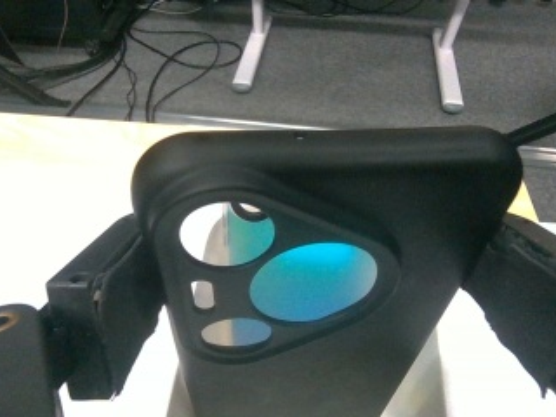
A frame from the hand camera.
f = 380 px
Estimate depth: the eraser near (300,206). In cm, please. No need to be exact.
not visible

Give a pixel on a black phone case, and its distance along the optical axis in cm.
(329,190), 7 cm

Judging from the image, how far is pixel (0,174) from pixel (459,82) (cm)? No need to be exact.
approximately 153 cm

